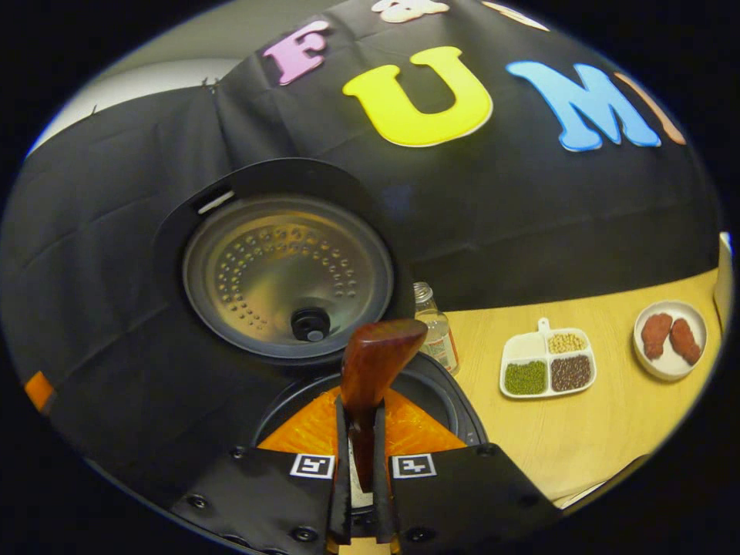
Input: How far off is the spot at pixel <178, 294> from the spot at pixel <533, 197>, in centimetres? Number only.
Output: 67.2
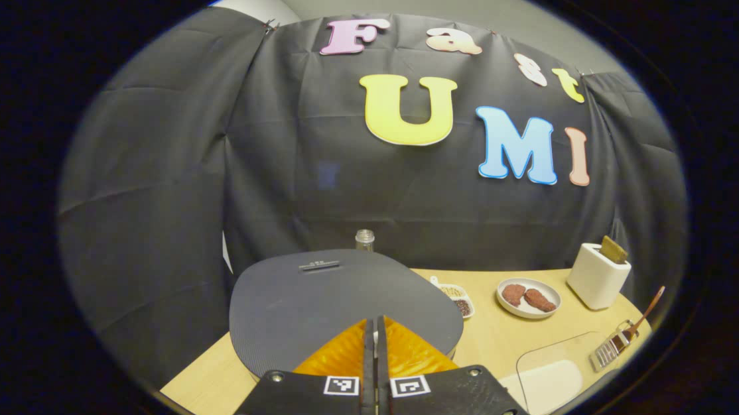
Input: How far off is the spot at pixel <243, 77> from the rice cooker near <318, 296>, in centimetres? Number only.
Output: 109.5
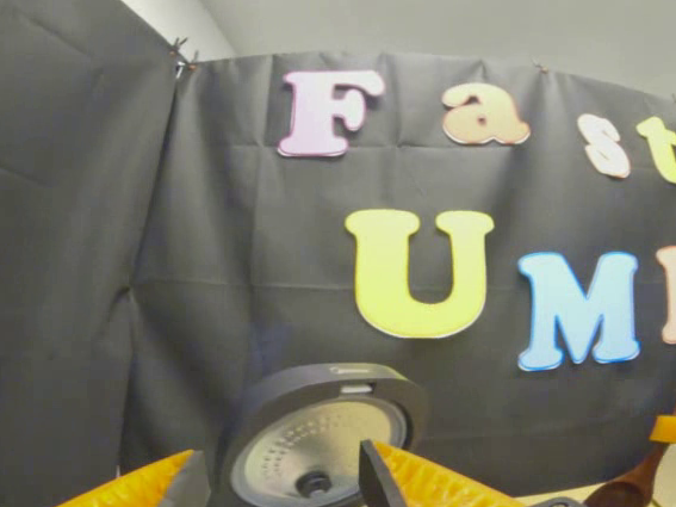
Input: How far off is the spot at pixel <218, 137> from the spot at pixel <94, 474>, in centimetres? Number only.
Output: 113.3
